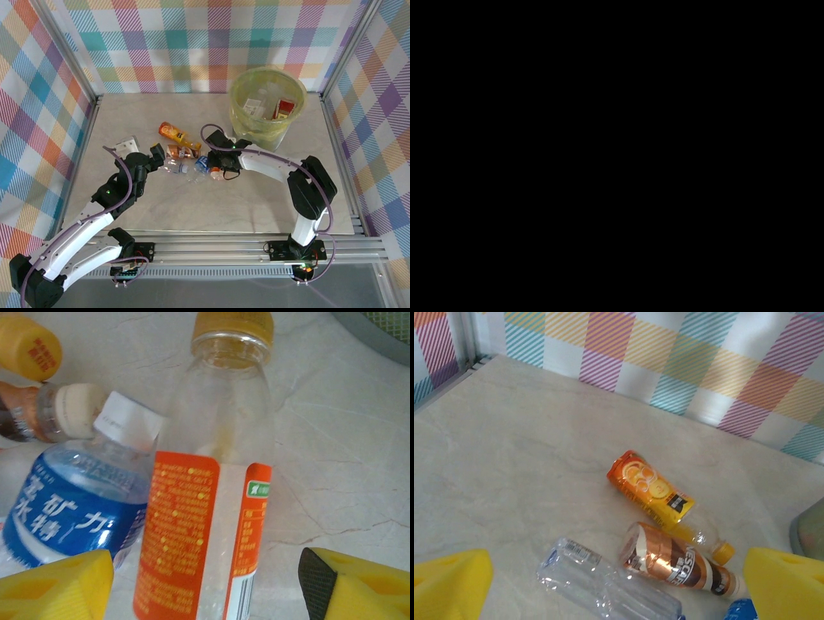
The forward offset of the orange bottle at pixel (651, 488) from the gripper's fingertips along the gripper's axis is 24 cm.
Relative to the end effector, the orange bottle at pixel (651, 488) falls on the right.
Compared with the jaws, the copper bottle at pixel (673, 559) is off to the right.
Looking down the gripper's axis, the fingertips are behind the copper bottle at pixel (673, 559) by 14 cm.
